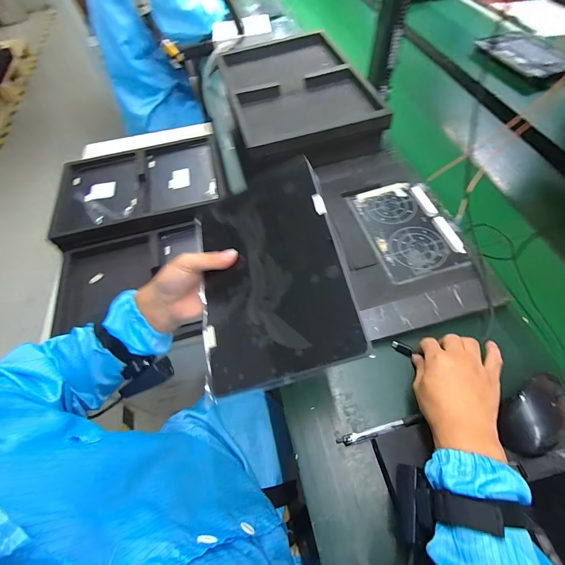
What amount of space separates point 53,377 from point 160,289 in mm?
158

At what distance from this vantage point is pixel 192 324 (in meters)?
0.607

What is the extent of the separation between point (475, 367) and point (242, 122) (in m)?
0.580

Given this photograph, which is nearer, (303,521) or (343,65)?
(303,521)

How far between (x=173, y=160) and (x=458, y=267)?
2.434 feet

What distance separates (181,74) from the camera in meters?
1.068

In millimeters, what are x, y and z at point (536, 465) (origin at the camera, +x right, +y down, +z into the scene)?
(287, 207, 341)

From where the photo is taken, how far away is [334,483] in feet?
1.231

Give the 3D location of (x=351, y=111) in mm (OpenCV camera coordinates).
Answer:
(145, -356, 629)

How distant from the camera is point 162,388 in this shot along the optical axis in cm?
84.7

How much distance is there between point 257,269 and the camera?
0.345 m

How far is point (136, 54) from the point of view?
3.121 ft

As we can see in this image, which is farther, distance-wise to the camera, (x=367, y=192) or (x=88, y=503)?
(x=367, y=192)

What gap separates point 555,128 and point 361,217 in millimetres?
673

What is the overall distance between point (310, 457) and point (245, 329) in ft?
0.675

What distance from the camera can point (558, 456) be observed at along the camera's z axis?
0.345 meters

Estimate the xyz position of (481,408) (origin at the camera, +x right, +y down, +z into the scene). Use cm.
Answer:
(21.1, 13.3, 32.0)

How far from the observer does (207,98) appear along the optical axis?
84.9cm

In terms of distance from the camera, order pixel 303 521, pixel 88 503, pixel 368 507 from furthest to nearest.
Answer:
pixel 303 521 > pixel 368 507 > pixel 88 503

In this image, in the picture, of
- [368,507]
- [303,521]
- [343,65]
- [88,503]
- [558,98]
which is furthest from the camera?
[558,98]

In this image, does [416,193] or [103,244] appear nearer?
[416,193]

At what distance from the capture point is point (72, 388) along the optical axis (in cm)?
38.9

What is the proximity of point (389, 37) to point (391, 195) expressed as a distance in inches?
11.57
